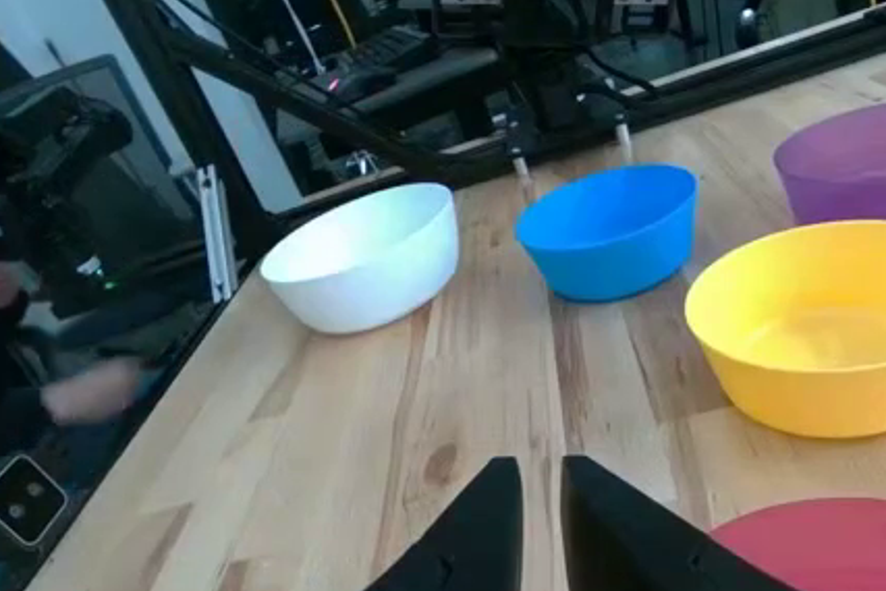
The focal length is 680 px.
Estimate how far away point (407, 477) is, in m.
0.353
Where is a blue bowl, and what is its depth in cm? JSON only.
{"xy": [579, 227], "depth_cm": 48.3}
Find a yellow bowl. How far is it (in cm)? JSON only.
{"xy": [837, 312], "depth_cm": 34.0}
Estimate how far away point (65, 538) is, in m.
0.411
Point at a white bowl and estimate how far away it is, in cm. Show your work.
Location: (368, 278)
Endpoints: (285, 303), (455, 218)
Apparent size = sqrt((455 - 285)^2 + (303 - 218)^2) = 190 px
Real size: about 14.3 cm
Distance from the camera = focal length * real size / apparent size = 680 * 14.3 / 190 = 51.2 cm
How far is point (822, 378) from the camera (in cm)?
25.1
